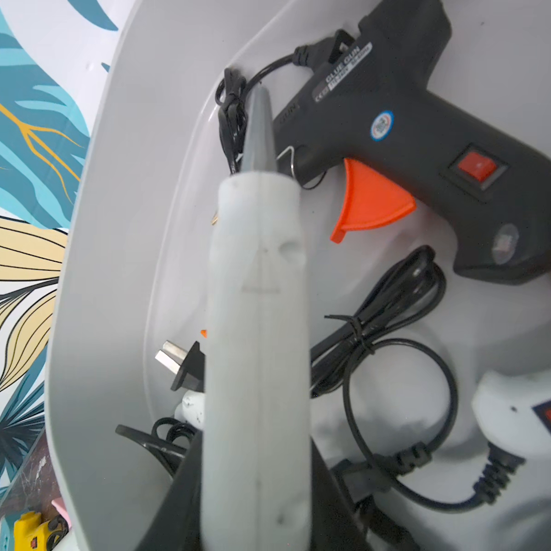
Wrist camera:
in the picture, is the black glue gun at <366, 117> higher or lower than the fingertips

In the picture, the black glue gun at <366, 117> appears higher than the fingertips.

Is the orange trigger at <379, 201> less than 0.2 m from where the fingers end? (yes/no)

Yes

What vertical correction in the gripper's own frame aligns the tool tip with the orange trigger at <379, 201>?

Move the gripper 4.9 cm up.

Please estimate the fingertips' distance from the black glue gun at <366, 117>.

I'd put it at 13.9 cm.

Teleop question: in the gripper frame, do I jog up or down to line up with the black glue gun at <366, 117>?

You'd move up.

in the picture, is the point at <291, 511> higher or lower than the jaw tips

In the picture, the point at <291, 511> appears lower than the jaw tips.

